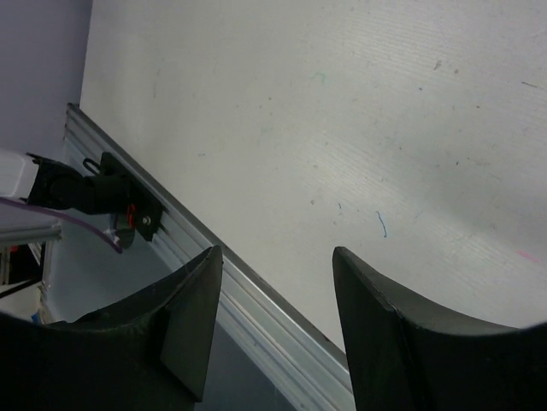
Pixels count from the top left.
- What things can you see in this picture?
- There is a pale marked tabletop, a silvery metal rail, two dark gripper fingers, a black and white device on the left and a purple cable.
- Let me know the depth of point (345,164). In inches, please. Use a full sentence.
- From the look of it, point (345,164) is 12.4 inches from the camera.
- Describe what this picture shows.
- Two dark gripper fingers are over the edge of a pale tabletop dotted with small coloured marks, with a metal rail along its side and a black and white device with a purple cable on the left.
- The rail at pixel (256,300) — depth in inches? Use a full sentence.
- Relative to the camera, the rail at pixel (256,300) sits at a depth of 15.9 inches.
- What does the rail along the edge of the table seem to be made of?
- It seems to be made of silvery metal, probably aluminium.
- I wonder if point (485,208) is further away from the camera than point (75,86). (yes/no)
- No.
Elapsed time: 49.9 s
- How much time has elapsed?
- 49.9 s
